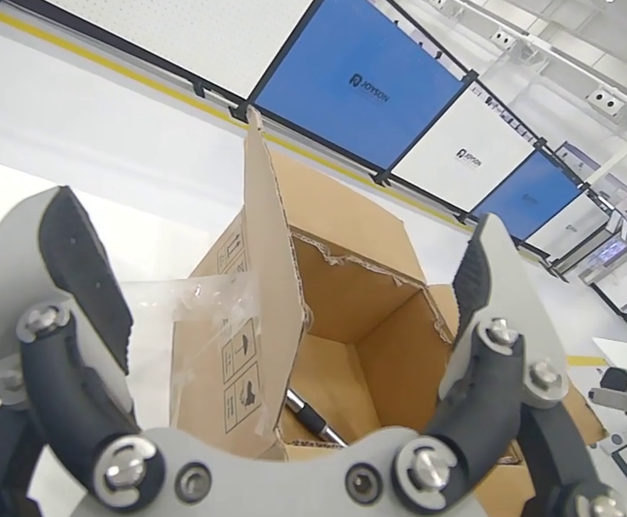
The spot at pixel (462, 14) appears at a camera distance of 7.33 m.
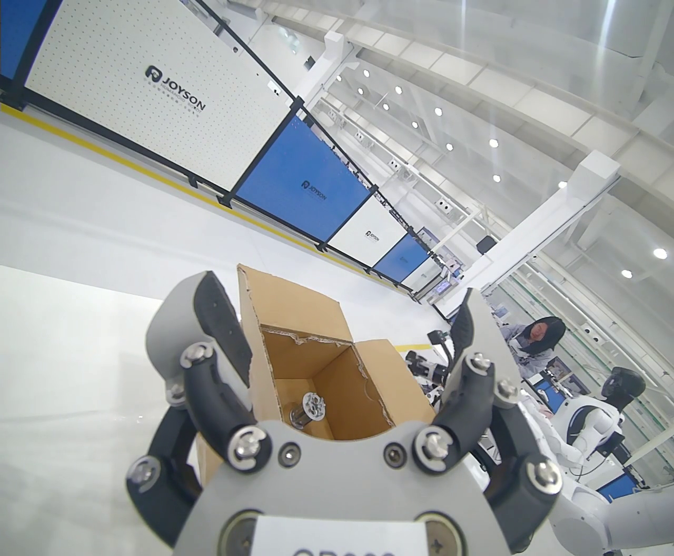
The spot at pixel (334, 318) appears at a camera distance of 0.61 m.
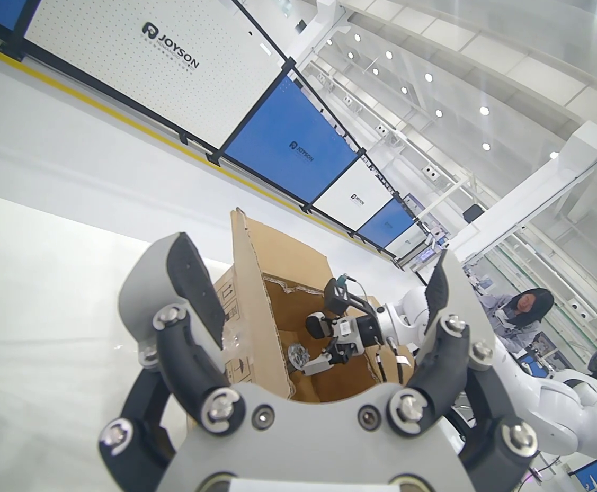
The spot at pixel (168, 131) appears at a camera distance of 2.21 m.
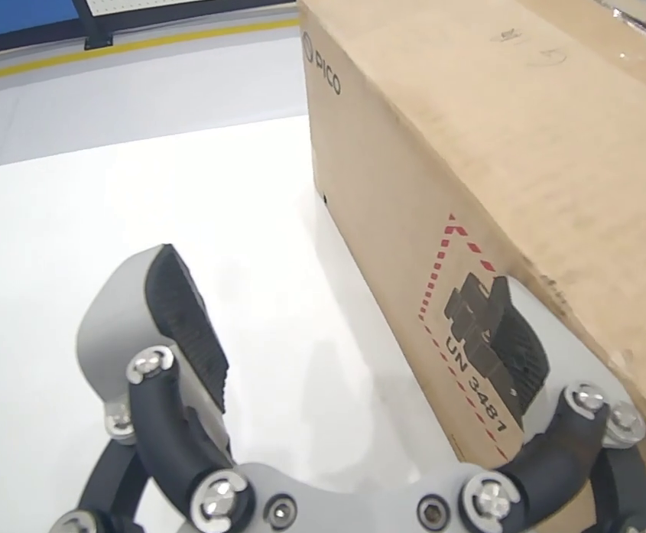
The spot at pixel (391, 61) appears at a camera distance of 0.17 m.
